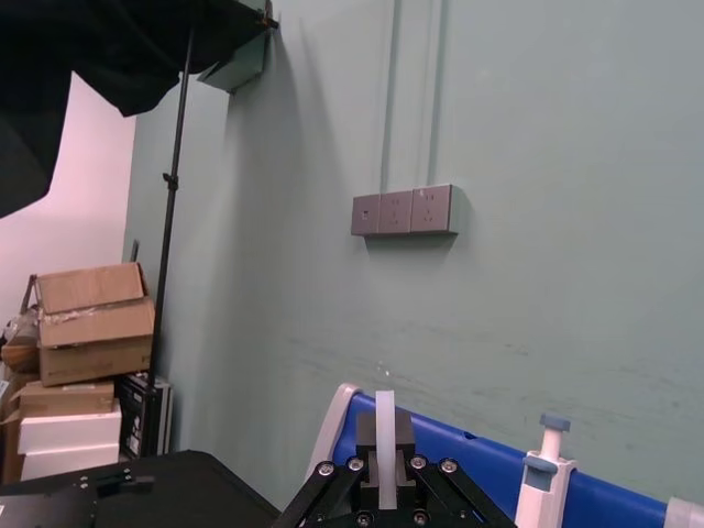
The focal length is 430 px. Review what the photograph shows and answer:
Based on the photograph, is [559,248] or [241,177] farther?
[241,177]

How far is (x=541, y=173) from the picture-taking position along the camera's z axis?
2.296ft

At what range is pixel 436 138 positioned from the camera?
866 millimetres

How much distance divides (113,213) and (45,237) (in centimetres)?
35.8

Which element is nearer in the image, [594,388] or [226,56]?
[594,388]

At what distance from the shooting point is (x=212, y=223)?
162.6cm

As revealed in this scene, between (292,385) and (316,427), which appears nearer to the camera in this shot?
(316,427)

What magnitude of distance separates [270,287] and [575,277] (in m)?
0.870

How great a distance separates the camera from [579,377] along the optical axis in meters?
0.634

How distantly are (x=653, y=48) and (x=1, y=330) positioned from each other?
283.1cm

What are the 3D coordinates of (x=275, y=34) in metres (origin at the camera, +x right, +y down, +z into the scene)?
(-0.259, -0.757, 1.377)

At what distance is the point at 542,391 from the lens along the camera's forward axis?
671mm

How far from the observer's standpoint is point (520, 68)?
0.741m

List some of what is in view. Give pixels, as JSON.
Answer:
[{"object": "rod", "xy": [385, 425]}]

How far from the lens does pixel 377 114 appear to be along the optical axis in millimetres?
998

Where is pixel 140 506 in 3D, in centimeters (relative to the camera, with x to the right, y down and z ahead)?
(-33.7, 36.7, 66.8)

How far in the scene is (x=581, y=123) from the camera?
0.661 m

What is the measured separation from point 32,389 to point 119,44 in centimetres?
129.2
